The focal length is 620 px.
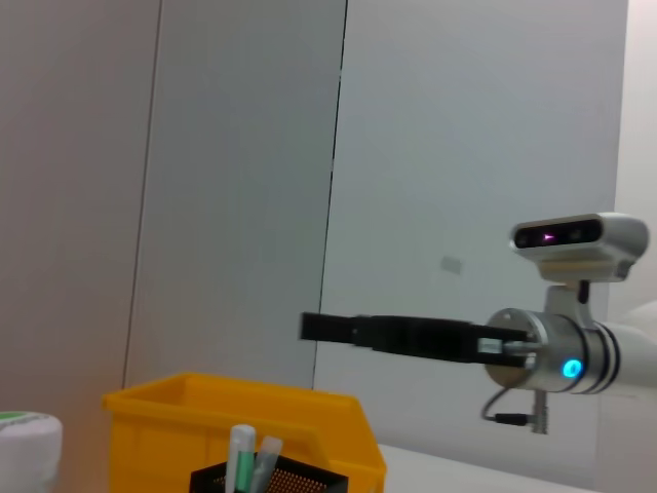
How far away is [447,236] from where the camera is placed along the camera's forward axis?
2.977 feet

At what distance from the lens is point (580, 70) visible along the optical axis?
85.0 cm

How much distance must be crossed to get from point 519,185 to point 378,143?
0.219 metres

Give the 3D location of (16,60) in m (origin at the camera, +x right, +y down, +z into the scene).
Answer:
(-0.234, -0.145, 0.484)

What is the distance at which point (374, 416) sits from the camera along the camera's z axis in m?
0.934

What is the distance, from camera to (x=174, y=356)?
674 mm

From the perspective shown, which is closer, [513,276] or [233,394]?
[233,394]

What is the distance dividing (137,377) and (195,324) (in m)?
0.099

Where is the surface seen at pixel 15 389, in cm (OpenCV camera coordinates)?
(-24.3, 11.2, 50.1)

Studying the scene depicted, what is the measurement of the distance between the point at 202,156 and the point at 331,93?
33.6cm

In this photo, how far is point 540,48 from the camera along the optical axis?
87.2cm

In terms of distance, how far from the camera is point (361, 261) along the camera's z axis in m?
0.956

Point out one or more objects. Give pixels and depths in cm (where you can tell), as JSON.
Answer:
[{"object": "bottle cap", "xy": [25, 441], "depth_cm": 20.4}, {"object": "trash can", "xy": [269, 482]}]

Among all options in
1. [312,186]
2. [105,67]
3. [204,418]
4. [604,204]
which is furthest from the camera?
[312,186]

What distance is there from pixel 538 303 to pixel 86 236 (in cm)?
58.9

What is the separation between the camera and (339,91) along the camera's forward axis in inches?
38.88

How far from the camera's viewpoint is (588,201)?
2.749 ft
